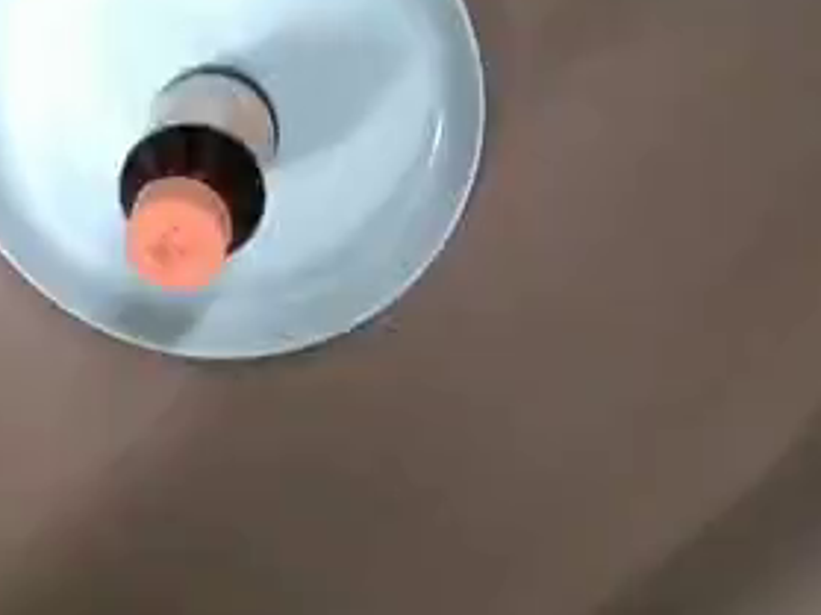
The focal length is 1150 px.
**need width of the iodophor at (186,201)
[A] 2.2 cm [B] 4.2 cm [C] 8.1 cm**
[B] 4.2 cm

**Let me check the distance from the gray plate at (357,10) to the iodophor at (186,201).
[A] 10.7 cm [B] 51.3 cm [C] 23.4 cm [D] 4.9 cm**
[A] 10.7 cm

**What is the depth value of the gray plate at (357,10)?
[A] 37.6 cm [B] 81.8 cm [C] 177.7 cm**
[A] 37.6 cm

